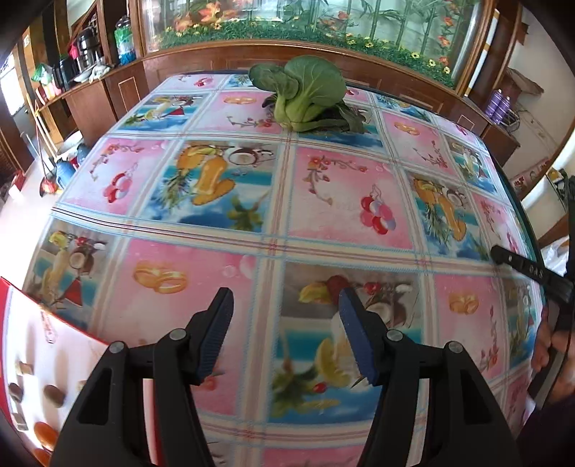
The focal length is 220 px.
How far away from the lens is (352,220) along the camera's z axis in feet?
0.638

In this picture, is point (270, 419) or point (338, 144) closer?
point (270, 419)

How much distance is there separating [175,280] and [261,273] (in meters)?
0.067

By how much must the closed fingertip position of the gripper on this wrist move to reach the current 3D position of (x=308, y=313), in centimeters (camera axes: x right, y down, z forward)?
(1.7, 1.9, 1.9)

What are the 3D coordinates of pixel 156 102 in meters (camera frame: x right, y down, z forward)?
(-0.225, -0.235, 0.286)

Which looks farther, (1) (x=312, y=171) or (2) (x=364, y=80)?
(2) (x=364, y=80)

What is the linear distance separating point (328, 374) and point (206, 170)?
21.4 cm

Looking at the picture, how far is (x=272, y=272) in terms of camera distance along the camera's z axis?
163 millimetres

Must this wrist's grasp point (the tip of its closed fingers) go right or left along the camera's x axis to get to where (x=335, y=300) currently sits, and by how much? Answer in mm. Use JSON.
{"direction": "right", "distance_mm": 37}

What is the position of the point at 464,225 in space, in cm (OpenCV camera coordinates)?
(22.6, -1.4, 21.0)

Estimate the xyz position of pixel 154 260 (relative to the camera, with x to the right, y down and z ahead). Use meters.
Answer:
(-0.107, 0.019, 0.158)

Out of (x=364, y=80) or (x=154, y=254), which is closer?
(x=154, y=254)

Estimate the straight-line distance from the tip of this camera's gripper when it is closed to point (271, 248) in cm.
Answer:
5.1

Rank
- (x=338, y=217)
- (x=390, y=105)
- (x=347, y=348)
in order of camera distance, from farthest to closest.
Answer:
(x=390, y=105), (x=338, y=217), (x=347, y=348)

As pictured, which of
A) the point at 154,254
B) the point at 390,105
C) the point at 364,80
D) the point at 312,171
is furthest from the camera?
the point at 364,80

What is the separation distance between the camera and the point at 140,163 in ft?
0.698

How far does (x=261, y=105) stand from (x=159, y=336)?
32.0 centimetres

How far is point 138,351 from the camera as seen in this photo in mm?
64

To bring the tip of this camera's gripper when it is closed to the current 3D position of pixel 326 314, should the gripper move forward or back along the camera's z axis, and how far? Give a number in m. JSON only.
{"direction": "forward", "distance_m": 0.019}

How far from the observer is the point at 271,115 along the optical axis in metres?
0.275

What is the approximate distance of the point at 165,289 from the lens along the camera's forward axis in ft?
0.485

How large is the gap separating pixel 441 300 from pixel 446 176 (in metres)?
0.200

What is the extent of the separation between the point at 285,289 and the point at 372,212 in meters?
0.112

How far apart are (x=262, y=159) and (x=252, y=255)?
0.112 m

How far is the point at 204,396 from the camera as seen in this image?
113mm

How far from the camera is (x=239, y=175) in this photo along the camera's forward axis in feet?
0.694

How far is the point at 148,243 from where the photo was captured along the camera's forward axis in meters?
0.165
